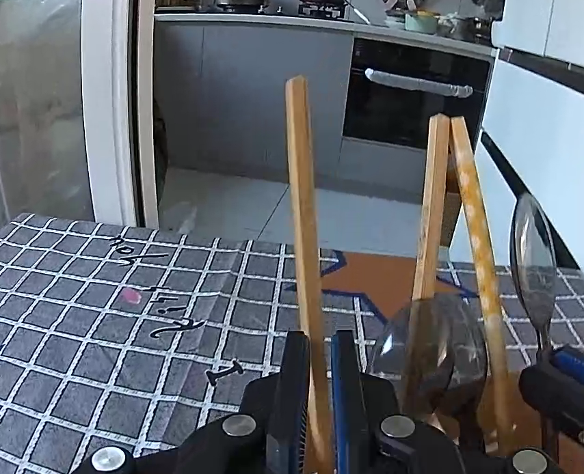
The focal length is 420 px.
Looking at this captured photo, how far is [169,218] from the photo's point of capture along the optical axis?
821 mm

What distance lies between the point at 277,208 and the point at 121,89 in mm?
1374

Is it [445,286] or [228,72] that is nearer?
[445,286]

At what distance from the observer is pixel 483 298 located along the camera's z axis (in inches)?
5.95

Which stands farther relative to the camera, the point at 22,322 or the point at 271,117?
the point at 271,117

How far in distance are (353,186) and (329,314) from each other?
1.620 meters

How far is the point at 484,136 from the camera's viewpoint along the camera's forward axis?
1.196m

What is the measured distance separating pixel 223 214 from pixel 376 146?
2.420ft

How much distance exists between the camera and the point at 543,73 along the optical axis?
74.3cm

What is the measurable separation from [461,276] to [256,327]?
242 millimetres

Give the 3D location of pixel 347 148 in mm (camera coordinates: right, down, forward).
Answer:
(247, -402, 1878)

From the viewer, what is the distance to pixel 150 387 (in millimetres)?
293

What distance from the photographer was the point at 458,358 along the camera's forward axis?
0.147m

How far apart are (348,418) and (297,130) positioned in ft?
0.278

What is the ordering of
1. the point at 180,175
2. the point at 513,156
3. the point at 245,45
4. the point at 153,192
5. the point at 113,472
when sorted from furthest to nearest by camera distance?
the point at 180,175 > the point at 245,45 > the point at 513,156 > the point at 153,192 > the point at 113,472

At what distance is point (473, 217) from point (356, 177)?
181.8cm

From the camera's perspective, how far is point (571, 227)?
57.2 cm

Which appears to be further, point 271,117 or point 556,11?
point 271,117

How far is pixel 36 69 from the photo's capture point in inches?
19.54

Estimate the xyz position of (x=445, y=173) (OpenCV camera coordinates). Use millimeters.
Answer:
(56, -24, 147)

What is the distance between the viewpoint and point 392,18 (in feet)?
6.194

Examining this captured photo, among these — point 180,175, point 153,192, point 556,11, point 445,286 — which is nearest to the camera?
point 445,286

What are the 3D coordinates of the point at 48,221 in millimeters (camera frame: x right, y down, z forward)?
(-324, -20, 493)
